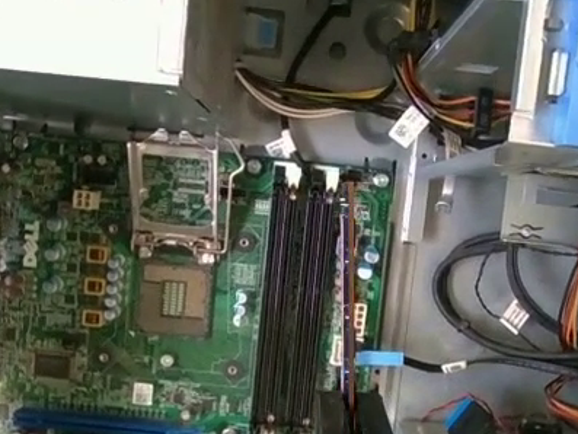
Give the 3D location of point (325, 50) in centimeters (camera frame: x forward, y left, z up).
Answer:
(33.6, -2.1, 9.5)

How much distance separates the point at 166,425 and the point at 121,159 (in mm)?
157

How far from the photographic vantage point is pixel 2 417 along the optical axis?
0.33m

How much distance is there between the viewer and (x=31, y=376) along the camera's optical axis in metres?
0.34

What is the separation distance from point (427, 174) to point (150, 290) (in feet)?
0.55

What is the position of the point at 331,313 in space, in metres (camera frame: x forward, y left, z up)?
(0.326, -0.024, -0.055)

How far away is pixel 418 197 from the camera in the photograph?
1.085 ft

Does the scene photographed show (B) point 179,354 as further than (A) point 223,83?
Yes

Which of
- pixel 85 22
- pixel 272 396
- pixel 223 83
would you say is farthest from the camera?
pixel 272 396

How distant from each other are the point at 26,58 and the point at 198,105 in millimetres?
60

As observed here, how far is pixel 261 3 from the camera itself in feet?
1.10

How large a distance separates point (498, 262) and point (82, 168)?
0.818ft

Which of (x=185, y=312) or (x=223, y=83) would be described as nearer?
(x=223, y=83)

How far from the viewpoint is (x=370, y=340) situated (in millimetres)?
329

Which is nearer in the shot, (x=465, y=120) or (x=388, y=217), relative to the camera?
(x=465, y=120)

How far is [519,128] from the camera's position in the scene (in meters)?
0.18

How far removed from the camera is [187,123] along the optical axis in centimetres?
27.7

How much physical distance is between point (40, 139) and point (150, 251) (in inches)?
3.47

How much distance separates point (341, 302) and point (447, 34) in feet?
0.50

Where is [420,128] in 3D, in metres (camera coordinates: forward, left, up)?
(0.302, -0.069, 0.046)

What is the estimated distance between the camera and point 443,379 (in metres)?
0.35

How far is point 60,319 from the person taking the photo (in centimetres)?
33.4

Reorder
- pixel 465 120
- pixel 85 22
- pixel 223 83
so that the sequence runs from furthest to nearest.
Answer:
pixel 465 120 > pixel 223 83 > pixel 85 22
